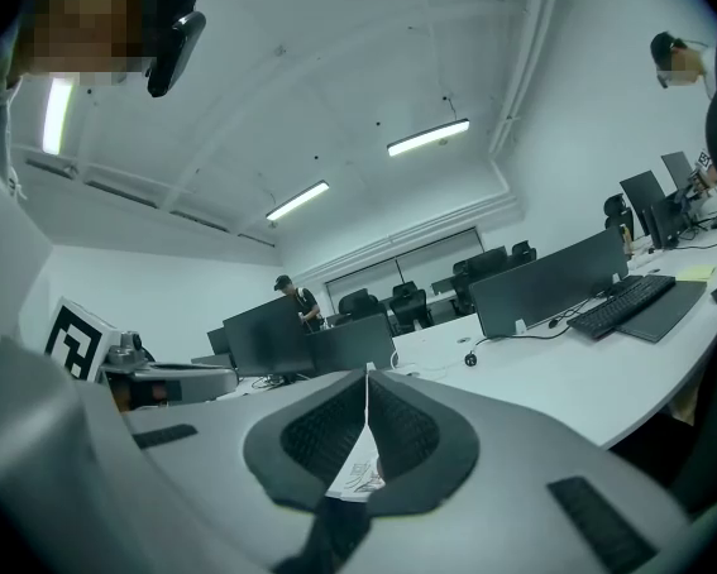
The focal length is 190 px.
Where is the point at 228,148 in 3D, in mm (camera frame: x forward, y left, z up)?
(1895, 1758, 1810)

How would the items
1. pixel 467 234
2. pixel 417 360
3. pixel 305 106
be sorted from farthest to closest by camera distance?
pixel 467 234 > pixel 305 106 > pixel 417 360

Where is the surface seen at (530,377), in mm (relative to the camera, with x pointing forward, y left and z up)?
(360, -431, -237)

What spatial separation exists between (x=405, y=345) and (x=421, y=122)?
317.3 cm

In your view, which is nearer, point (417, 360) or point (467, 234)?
point (417, 360)

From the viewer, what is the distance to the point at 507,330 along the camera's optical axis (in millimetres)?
625

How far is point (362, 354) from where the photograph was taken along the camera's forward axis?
84.6cm

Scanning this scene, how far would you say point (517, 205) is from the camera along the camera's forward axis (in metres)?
2.708

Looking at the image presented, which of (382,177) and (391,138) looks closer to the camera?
(391,138)

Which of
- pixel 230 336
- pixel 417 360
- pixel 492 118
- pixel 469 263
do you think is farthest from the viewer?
pixel 492 118

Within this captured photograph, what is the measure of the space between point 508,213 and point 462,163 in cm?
129.9

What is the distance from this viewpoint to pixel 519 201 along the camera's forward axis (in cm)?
265.1

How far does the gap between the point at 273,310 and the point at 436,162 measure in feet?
12.323

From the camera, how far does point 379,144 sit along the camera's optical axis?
2.617 m

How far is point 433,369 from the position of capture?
0.661 metres

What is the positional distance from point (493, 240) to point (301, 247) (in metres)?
3.978

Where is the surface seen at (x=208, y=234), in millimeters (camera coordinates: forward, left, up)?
(2946, 2796, 932)

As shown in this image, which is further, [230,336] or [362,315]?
[362,315]

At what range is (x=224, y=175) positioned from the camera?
7.532 ft

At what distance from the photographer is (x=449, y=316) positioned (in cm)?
307.0

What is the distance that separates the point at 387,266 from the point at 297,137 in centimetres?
286.3

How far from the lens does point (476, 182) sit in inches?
111.91

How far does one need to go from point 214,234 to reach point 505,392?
4300 mm
